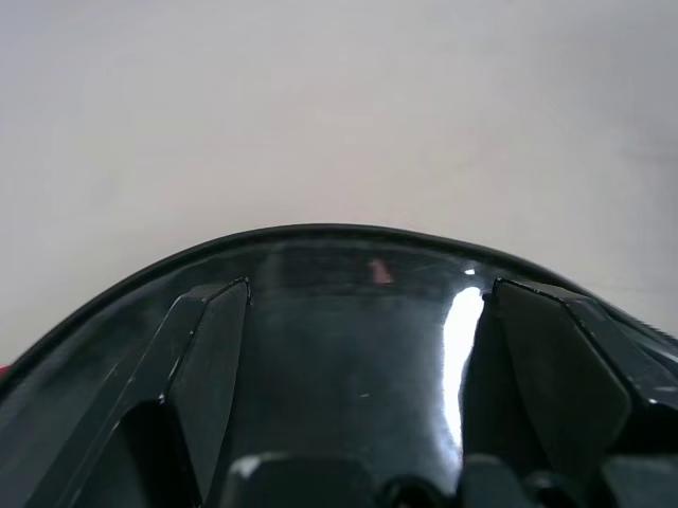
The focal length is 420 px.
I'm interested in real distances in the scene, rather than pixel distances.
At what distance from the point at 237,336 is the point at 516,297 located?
0.198 feet

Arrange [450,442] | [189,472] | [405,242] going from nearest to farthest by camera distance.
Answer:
[189,472] → [450,442] → [405,242]

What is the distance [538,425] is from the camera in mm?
78

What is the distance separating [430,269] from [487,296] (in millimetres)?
16

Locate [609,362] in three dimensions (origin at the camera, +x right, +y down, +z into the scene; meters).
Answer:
(0.040, 0.016, 0.063)

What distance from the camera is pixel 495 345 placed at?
0.10 m

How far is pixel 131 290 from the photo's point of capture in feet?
0.39

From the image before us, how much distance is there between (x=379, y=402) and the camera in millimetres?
95

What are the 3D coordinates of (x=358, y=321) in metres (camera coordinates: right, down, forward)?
(0.005, 0.016, 0.106)

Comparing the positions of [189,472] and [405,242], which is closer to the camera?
[189,472]

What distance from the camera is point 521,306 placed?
0.09 m

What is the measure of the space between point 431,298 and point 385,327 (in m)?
0.01

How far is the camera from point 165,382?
60 mm

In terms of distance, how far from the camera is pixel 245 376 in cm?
10.1

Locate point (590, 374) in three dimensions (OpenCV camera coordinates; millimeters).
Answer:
(39, 18, 66)

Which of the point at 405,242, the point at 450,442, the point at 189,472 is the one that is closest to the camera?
the point at 189,472

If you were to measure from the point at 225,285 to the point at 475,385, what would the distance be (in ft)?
0.19

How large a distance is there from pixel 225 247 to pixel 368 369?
54 millimetres

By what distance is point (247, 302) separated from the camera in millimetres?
111

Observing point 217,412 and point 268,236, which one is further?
point 268,236

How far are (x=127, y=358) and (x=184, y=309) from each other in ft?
0.04

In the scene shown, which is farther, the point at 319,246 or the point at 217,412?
the point at 319,246

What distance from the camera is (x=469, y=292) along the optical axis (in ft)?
0.34
